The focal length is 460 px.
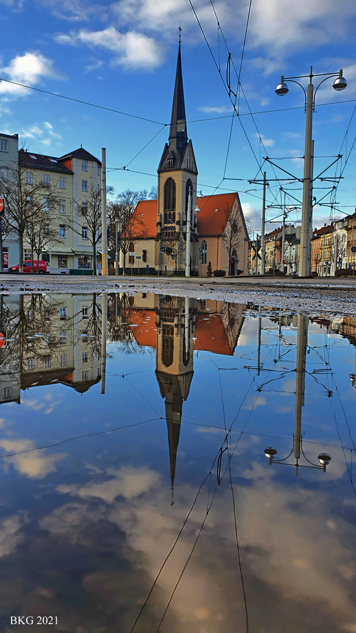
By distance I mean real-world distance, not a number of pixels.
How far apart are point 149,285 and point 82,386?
2347 cm

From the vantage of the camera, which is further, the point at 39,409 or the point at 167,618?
the point at 39,409

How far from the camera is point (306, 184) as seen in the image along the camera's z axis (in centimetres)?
2155

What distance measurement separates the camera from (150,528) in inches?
65.1

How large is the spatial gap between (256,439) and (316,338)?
4.30m

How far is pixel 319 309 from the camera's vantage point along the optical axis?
456 inches

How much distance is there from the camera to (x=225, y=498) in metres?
1.87

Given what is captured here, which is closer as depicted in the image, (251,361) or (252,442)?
(252,442)

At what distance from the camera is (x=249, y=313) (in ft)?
33.3

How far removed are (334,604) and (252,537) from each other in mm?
345

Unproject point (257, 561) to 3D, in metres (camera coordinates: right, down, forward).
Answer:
(0.26, 0.80, 1.49)

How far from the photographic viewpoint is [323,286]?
19719mm

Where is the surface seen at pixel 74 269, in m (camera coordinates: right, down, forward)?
(-15.50, -6.94, 68.38)

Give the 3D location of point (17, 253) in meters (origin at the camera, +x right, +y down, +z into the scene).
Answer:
(-22.53, -8.85, 64.50)

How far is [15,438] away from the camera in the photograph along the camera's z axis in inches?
98.1

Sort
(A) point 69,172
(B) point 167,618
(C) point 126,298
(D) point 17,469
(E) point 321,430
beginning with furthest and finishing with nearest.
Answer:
(A) point 69,172 → (C) point 126,298 → (E) point 321,430 → (D) point 17,469 → (B) point 167,618

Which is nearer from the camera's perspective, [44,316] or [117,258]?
[44,316]

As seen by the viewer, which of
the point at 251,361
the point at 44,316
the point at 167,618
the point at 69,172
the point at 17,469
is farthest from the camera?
the point at 69,172

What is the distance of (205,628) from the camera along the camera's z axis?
125 cm

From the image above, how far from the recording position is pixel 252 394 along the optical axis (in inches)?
139

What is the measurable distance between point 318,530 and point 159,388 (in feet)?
6.85

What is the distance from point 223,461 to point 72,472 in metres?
0.72

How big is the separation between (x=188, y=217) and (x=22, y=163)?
951 inches
